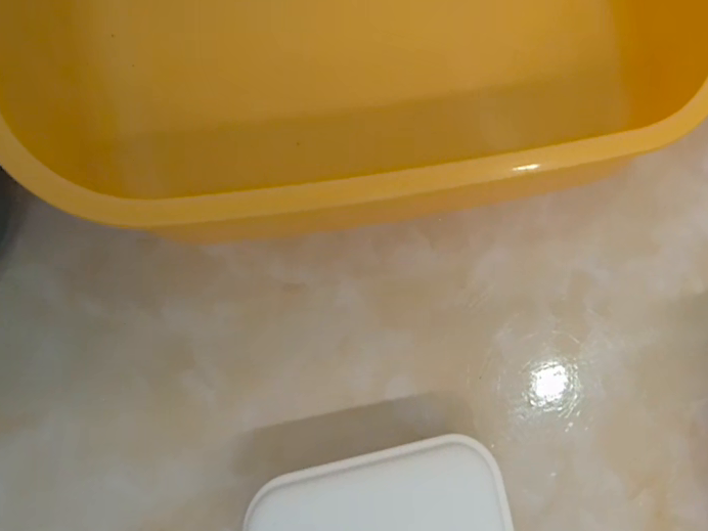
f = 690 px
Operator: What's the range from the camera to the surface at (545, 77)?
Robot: ~301 mm
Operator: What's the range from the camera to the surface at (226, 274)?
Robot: ~292 mm
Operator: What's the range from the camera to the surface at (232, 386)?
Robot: ~281 mm
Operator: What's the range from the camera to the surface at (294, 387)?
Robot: ~279 mm
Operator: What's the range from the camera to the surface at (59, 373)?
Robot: ~287 mm
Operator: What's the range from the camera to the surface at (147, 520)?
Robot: ~271 mm
